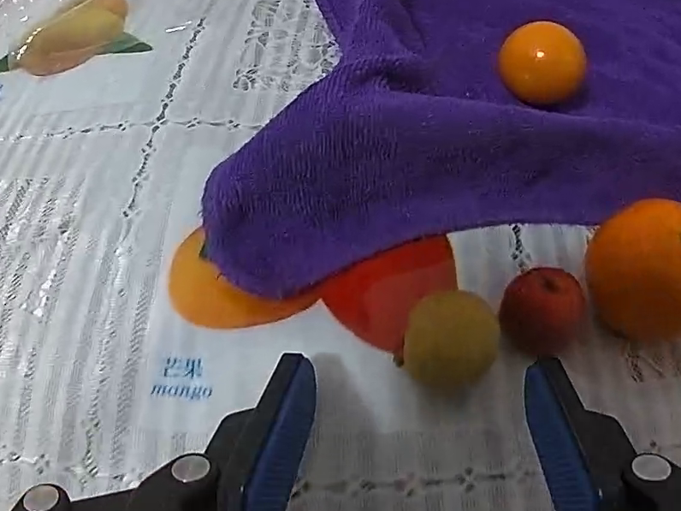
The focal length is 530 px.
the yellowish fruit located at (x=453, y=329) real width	23 mm
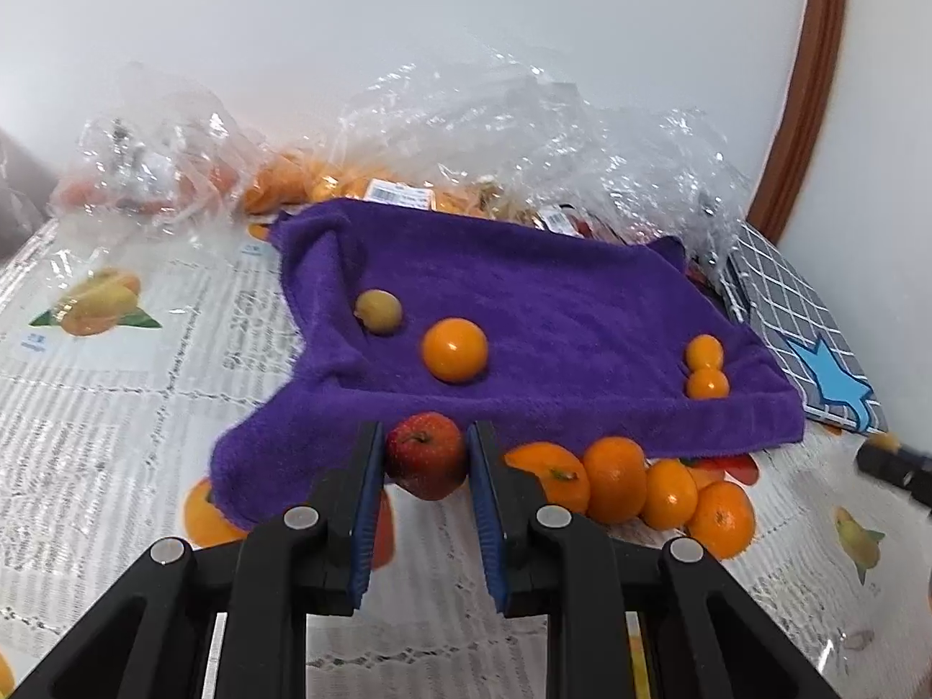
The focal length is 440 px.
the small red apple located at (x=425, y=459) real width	23 mm
